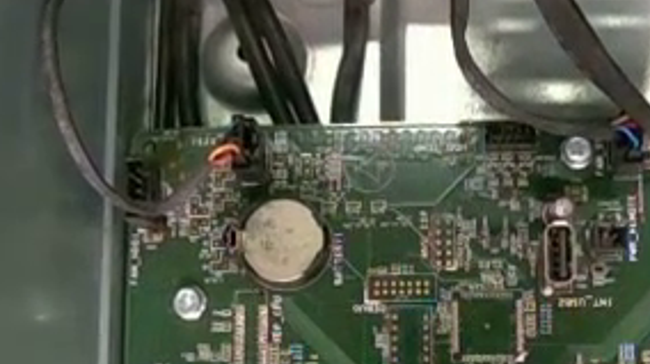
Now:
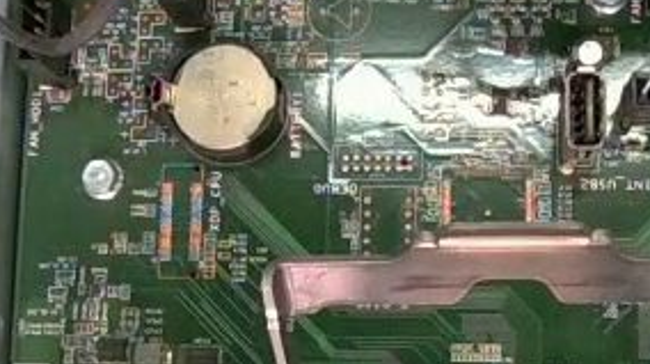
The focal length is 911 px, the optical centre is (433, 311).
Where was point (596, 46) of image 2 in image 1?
[567, 202]
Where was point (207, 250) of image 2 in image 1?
[271, 357]
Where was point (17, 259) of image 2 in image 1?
out of view
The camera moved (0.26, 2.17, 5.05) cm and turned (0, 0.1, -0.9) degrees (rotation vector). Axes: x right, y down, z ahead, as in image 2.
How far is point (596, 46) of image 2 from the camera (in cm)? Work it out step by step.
Match in image 1: (567, 202)
Lens distortion: small
With the camera's turn undone = (567, 202) rotated by (0, -0.1, 0.9) degrees = (567, 204)
Disparity in y = 204 - 46 = 158 px
Pixels from centre = 204 - 311 = -107 px
Depth = (focal length × move down - pixels from centre × move ahead) / disparity = (911 × 2.17 - (-107) × 5.05) / 158 = (1976.87 - (-540.35)) / 158 = 2517.22 / 158 = 15.9 cm
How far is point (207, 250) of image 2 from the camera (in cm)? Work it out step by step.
Match in image 1: (271, 357)
Lens distortion: small
With the camera's turn undone = (271, 357) rotated by (0, -0.1, 0.9) degrees = (269, 354)
Disparity in y = 354 - 250 = 104 px
Pixels from centre = 354 - 311 = 43 px
Depth = (focal length × move down - pixels from centre × move ahead) / disparity = (911 × 2.17 - 43 × 5.05) / 104 = (1976.87 - 217.15) / 104 = 1759.72 / 104 = 16.9 cm
